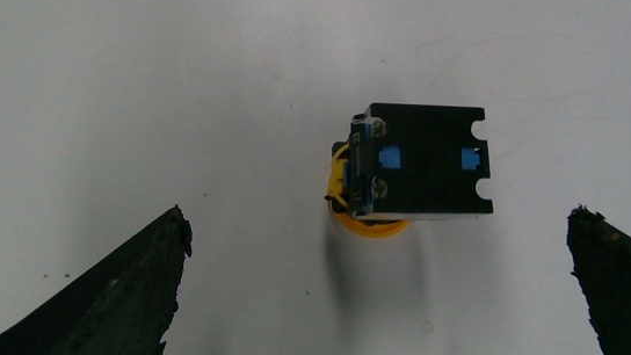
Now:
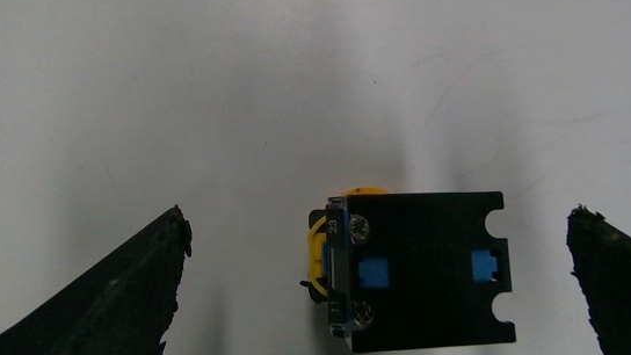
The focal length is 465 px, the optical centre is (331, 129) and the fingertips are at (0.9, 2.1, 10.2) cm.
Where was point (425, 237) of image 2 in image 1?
[427, 135]
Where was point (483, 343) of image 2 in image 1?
[467, 214]
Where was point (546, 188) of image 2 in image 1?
[524, 153]
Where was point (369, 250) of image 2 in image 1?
[387, 140]
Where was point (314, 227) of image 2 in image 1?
[336, 154]
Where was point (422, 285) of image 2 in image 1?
[423, 170]
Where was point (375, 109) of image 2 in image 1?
[382, 82]
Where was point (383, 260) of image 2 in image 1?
[396, 149]
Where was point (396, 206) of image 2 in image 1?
[406, 113]
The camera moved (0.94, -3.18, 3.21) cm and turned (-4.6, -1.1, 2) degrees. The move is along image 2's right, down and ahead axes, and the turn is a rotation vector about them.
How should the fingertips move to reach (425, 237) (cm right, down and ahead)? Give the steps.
Same point in image 1: (427, 135)
Lens distortion: small
With the camera's turn undone = (427, 135) rotated by (4.6, 1.1, -2) degrees = (436, 94)
Parallax in y = 94 - 237 = -143 px
Pixels from centre = 94 - 129 = -35 px
Depth = (focal length · move down - pixels from centre · move ahead) / parallax = (465 · (-3.18) - (-35) · 3.21) / (-143) = (-1478.7 - (-112.35)) / (-143) = -1366.35 / (-143) = 9.6 cm
Right of the camera = (x - centre x) · depth / focal length = (425 - 331) · 9.6 / 465 = 1.9 cm
Down from the camera = (y - centre y) · depth / focal length = (237 - 129) · 9.6 / 465 = 2.2 cm
Offset = (right, down, depth) - fingertips = (1.9, 2.2, 9.6) - (0.9, 2.1, 10.2) = (1.0, 0.1, -0.6) cm
Between the fingers? yes
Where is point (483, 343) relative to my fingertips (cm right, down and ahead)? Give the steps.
Same point in image 1: (467, 214)
Lens distortion: small
With the camera's turn undone = (467, 214) rotated by (4.6, 1.1, -2) degrees = (477, 171)
Parallax in y = 171 - 343 = -172 px
Pixels from centre = 171 - 129 = 42 px
Depth = (focal length · move down - pixels from centre · move ahead) / parallax = (465 · (-3.18) - 42 · 3.21) / (-172) = (-1478.7 - 134.82) / (-172) = -1613.52 / (-172) = 9.4 cm
Right of the camera = (x - centre x) · depth / focal length = (483 - 331) · 9.4 / 465 = 3.1 cm
Down from the camera = (y - centre y) · depth / focal length = (343 - 129) · 9.4 / 465 = 4.3 cm
Offset = (right, down, depth) - fingertips = (3.1, 4.3, 9.4) - (0.9, 2.1, 10.2) = (2.2, 2.2, -0.8) cm
Between the fingers? maybe
